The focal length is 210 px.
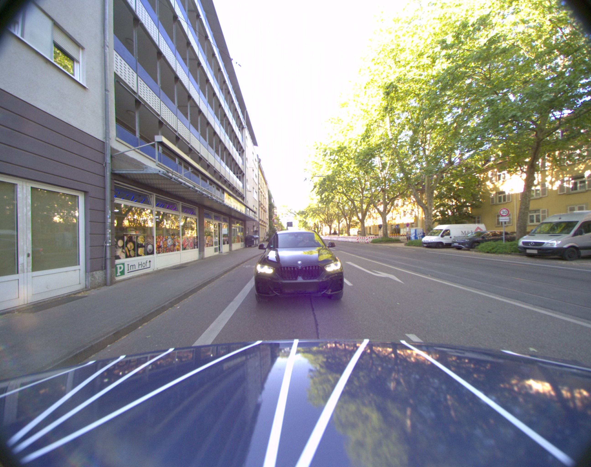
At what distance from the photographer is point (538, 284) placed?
6.18 meters

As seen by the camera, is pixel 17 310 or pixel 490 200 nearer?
pixel 17 310

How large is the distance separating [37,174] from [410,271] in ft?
36.6

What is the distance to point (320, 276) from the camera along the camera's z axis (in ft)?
13.3

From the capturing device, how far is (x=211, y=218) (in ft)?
46.6

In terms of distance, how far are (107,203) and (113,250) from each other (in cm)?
135

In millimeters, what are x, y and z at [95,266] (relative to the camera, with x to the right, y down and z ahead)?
(-5198, 790, 5374)

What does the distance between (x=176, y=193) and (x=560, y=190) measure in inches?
1351

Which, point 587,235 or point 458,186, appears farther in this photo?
point 458,186

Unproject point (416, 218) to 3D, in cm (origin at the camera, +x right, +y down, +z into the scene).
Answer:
(2563, -366, 4444)

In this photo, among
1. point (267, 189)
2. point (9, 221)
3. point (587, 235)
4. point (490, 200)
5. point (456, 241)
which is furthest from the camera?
point (267, 189)

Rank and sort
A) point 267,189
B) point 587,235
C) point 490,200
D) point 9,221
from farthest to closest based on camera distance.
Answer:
point 267,189
point 490,200
point 587,235
point 9,221

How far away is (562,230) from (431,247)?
960 cm

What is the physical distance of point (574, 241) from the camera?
10776mm

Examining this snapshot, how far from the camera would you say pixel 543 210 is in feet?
74.2

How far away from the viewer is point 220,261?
40.5 feet

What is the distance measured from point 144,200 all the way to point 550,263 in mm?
19944

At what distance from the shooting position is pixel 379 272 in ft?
28.7

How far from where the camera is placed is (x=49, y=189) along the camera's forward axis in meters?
4.36

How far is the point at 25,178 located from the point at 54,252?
5.18ft

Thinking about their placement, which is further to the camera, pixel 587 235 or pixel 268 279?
pixel 587 235

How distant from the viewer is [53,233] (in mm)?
4583

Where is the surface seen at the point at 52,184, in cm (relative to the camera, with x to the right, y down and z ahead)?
(-518, -108, 440)
